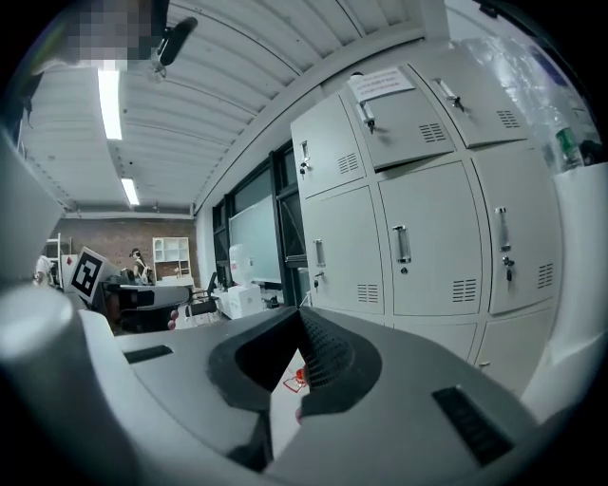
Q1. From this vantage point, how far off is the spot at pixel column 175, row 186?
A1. Around 2.4 m.

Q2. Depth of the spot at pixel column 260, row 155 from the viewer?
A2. Around 1.9 m.

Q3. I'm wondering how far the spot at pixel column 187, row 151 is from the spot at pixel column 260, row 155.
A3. Around 1.2 m.

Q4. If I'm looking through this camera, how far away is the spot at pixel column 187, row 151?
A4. Around 1.7 m.

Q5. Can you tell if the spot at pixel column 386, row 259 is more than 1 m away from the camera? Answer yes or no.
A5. No.

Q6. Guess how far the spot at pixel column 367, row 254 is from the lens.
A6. Around 0.4 m.

